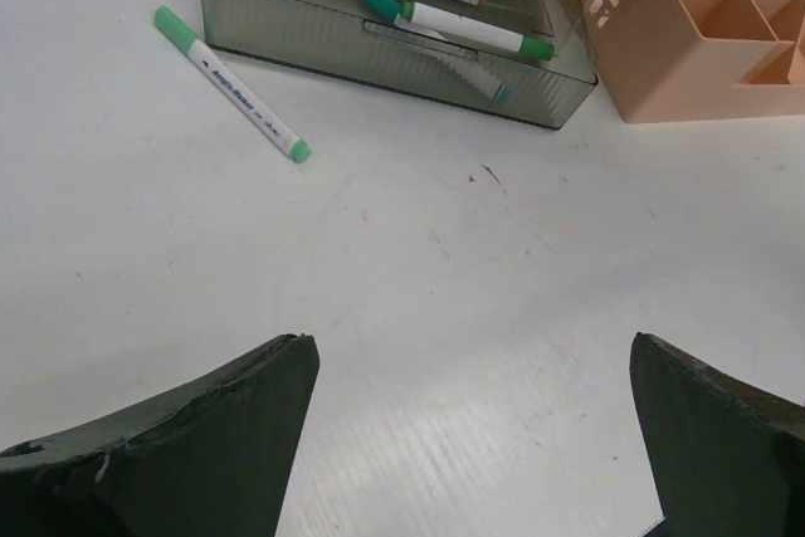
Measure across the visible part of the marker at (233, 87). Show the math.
Real size ~ 12.5 cm
Endpoints: (156, 12), (306, 159)
Apparent size = sqrt((306 - 156)**2 + (159 - 12)**2) = 210 px
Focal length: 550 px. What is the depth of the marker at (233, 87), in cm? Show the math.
Depth = focal length * real size / apparent size = 550 * 12.5 / 210 = 32.7 cm
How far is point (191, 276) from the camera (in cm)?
27.0
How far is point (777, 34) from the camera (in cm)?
46.9
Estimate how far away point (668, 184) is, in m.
0.422
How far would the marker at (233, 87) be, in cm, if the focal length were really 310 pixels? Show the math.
Depth = focal length * real size / apparent size = 310 * 12.5 / 210 = 18.5 cm
